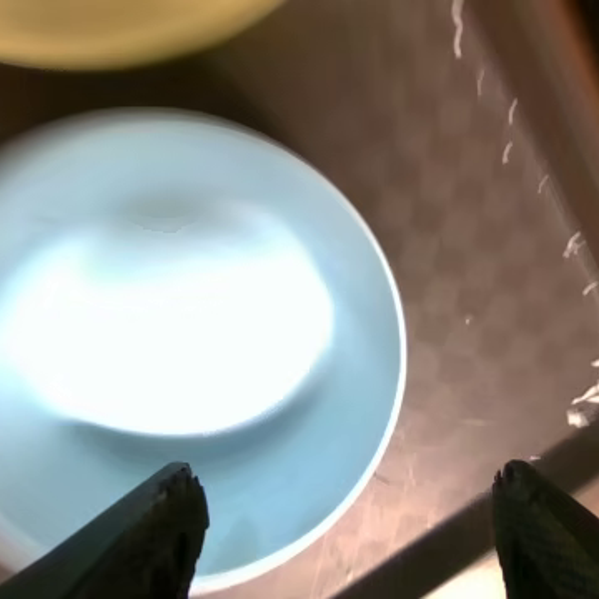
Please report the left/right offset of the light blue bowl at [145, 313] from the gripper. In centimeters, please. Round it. 6 cm left
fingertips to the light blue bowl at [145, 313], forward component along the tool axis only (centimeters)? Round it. about 8 cm
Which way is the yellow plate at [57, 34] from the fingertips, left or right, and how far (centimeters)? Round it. 8 cm left
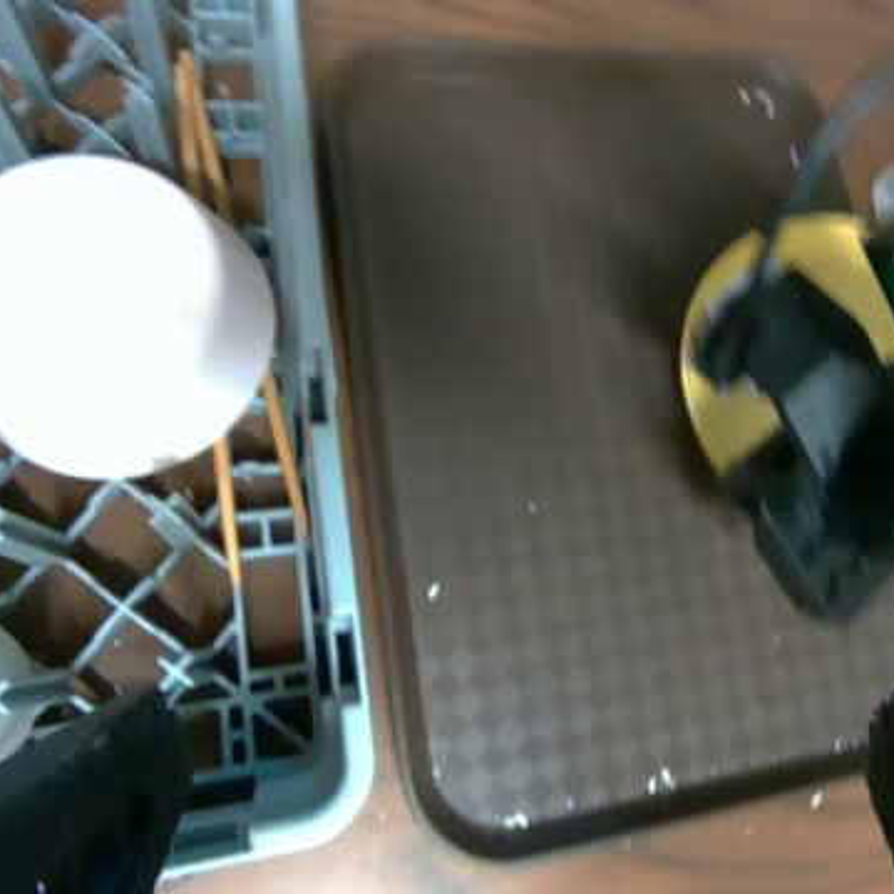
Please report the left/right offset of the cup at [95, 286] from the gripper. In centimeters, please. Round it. 14 cm left
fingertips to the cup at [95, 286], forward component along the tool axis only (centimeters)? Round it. about 19 cm
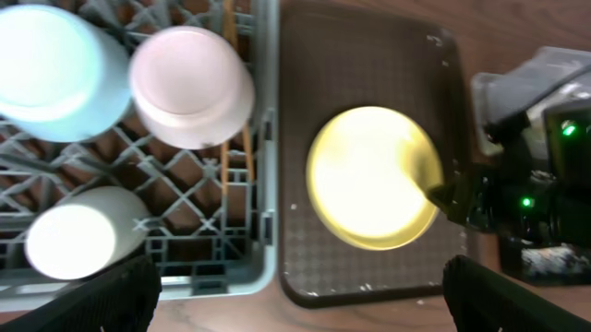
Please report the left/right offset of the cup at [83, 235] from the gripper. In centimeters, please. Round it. 16 cm left
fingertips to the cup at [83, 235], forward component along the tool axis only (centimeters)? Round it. about 11 cm
